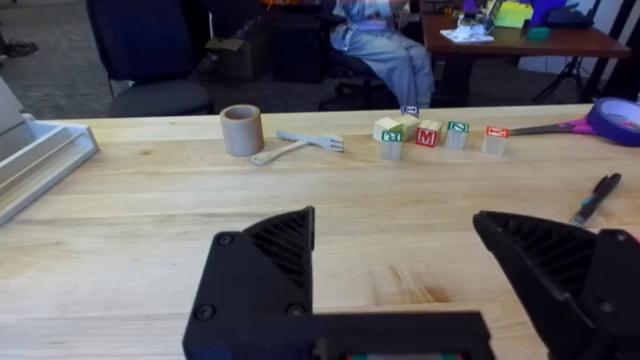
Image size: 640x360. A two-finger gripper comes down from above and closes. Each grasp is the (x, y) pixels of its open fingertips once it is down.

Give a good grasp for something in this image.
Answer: [[473, 145], [513, 146]]

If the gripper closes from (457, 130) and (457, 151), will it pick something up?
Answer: Yes

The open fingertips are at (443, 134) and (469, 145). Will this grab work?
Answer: Yes

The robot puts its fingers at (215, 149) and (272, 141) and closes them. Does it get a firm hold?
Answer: No

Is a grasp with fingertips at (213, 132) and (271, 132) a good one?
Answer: Yes

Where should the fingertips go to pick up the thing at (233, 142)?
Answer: [[216, 135], [269, 128]]

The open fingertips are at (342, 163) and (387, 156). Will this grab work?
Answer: No

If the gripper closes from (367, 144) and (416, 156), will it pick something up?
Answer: Yes

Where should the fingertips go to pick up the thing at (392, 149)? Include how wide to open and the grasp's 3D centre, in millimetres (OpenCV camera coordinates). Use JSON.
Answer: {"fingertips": [[373, 148], [408, 152]], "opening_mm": 50, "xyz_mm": [106, -48, 524]}

